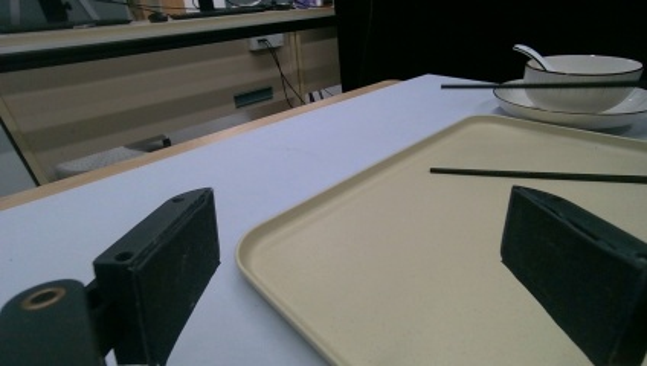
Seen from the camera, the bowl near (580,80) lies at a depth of 36 cm.
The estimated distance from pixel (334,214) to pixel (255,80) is 135 cm.
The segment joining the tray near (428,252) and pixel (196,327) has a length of 16 cm.
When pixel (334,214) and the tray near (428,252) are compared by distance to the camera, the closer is the tray near (428,252).
